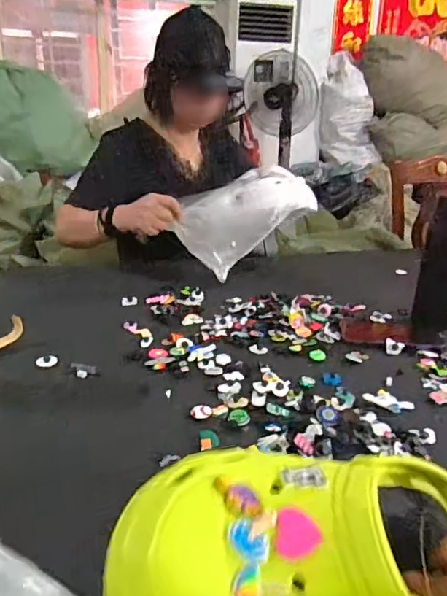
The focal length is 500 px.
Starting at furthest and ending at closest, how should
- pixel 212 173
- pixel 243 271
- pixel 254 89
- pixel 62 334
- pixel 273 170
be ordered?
pixel 254 89
pixel 212 173
pixel 243 271
pixel 273 170
pixel 62 334

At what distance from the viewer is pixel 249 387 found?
2.242 ft

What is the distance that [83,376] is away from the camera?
2.288ft

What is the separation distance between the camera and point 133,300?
948 millimetres

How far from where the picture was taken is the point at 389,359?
2.548ft

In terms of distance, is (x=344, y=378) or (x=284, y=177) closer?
(x=344, y=378)

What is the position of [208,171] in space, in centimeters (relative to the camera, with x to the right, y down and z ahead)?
(-4.0, -33.1, 129.7)

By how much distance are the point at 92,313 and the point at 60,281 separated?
0.190m

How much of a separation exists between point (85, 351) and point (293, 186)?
1.774ft

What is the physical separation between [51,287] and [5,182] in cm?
138.6

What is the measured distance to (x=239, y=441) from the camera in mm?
585

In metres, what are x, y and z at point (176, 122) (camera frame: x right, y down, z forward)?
(-0.113, -0.419, 1.171)

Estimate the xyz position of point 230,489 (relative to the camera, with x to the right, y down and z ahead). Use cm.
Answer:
(0.4, 11.5, 30.3)

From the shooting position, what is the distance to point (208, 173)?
129.8 cm

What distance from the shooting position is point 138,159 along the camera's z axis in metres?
1.177

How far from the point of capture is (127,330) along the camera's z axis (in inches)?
32.70

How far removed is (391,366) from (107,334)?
0.448 metres

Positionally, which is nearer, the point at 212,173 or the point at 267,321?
the point at 267,321

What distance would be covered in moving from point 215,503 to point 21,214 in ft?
6.807

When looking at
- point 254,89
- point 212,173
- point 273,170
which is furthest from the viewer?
point 254,89

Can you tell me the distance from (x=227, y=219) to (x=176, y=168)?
1.173ft

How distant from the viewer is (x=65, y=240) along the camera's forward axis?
1.029 meters
